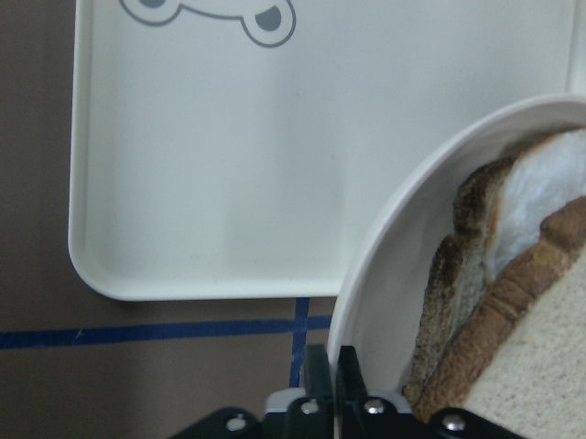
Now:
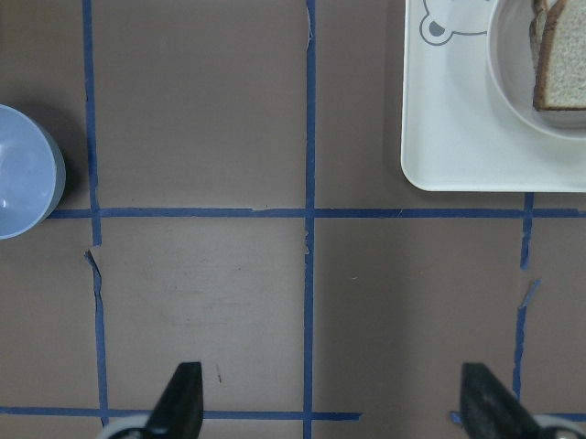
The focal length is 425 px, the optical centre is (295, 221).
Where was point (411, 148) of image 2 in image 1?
[97, 217]
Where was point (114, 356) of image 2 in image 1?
out of view
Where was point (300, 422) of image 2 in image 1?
out of view
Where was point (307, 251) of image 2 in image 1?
out of view
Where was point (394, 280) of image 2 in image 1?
out of view
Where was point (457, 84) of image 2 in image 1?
[188, 104]
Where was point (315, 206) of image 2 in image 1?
out of view
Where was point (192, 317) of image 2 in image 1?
out of view
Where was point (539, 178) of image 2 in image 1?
[321, 271]
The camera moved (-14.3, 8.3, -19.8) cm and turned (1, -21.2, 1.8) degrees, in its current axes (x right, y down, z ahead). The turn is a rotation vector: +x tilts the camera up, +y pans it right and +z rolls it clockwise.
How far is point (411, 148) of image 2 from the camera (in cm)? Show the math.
Match in image 1: (97, 217)
Lens distortion: small
With the camera's turn undone = (97, 217) rotated by (-1, 21.2, -1.8) degrees = (267, 228)
Disparity in x = 267 − 411 = -144 px
Pixels from centre = 267 − 295 = -28 px
Depth = (focal length × move right − pixels from centre × move ahead) ÷ disparity = (425 × (-14.3) − (-28) × (-19.8)) ÷ (-144) = (-6077.5 − 554.4) ÷ (-144) = -6631.9 ÷ (-144) = 46.1 cm
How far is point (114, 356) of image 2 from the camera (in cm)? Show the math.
Match in image 1: out of view, so can't triangulate
Depth ≈ 49.5 cm
